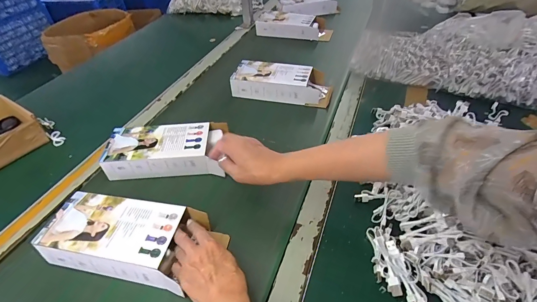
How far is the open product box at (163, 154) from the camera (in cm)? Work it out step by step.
Edge pixels: (99, 166), (216, 161)
Actual size ~ 22.9 cm
Size in pixels = sqrt((216 - 99)**2 + (166 - 161)**2) = 117 px
Focal length ~ 290 px
Distance = focal length * actual size / size in pixels = 290 * 22.9 / 117 = 56.8 cm
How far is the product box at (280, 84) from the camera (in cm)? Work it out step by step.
Edge pixels: (230, 78), (331, 89)
Actual size ~ 25.7 cm
Size in pixels = sqrt((331 - 230)**2 + (89 - 78)**2) = 102 px
Distance = focal length * actual size / size in pixels = 290 * 25.7 / 102 = 73.1 cm
